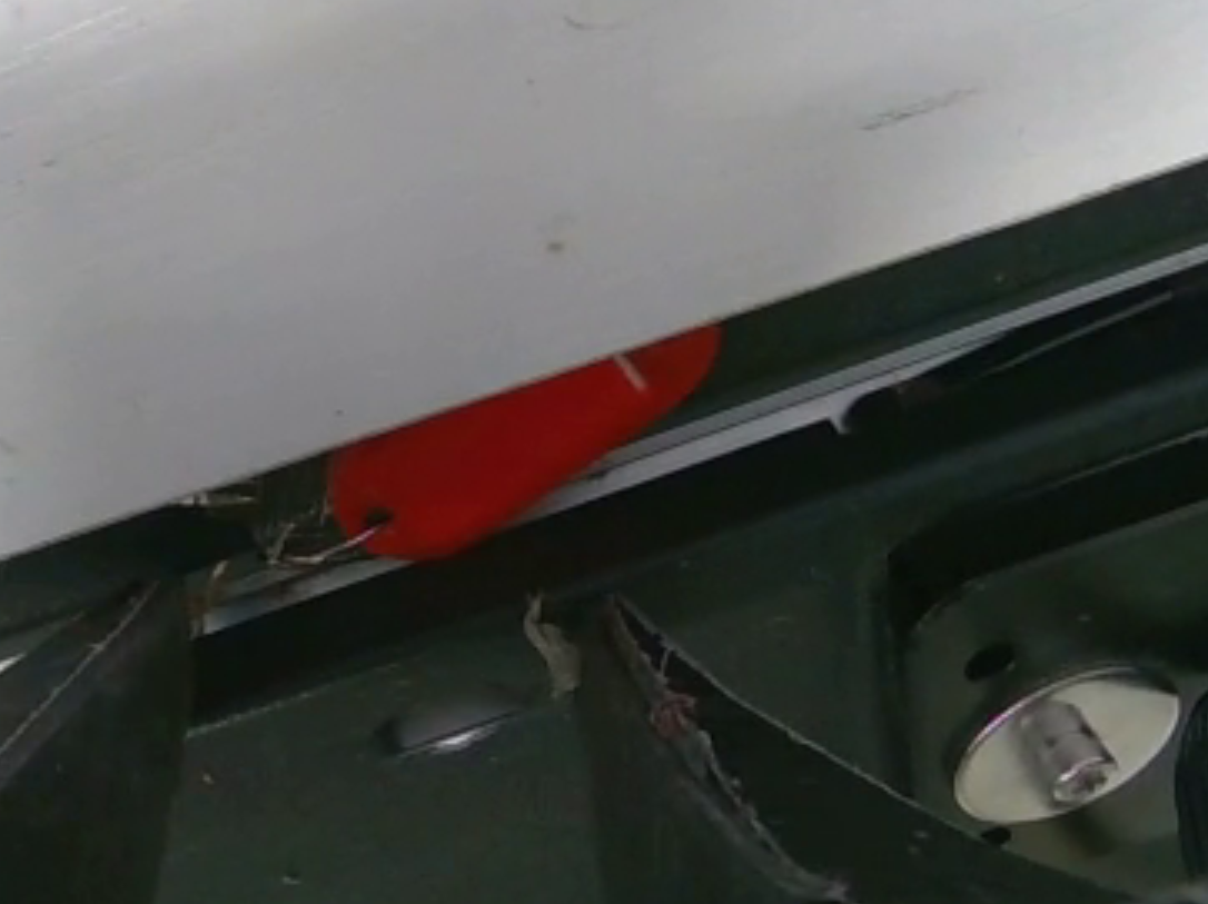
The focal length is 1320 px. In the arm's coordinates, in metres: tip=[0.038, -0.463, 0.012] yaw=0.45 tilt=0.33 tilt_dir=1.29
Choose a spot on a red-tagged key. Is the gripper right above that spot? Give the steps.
Red-tagged key: pixel (422, 488)
Going straight down, the gripper lands at: (376, 612)
Gap right in the picture ≈ 0.005 m
Gap up in the picture ≈ 0.018 m
Picture right, in the arm's axes = (cos(yaw), sin(yaw)) = (cos(0.45), sin(0.45)) = (0.900, 0.435)
Picture up, in the arm's axes = (-sin(yaw), cos(yaw)) = (-0.435, 0.900)
Move = gap right * picture right + gap up * picture up = 0.005 * (0.900, 0.435) + 0.018 * (-0.435, 0.900) = (-0.003, 0.018) m
Target = tip + move = (0.038, -0.463) + (-0.003, 0.018) = (0.035, -0.445) m
Length of the move = sqrt((-0.003)^2 + 0.018^2) = 0.018 m
Lined up (within 0.02 m)? 0.018 < 0.02, so yes
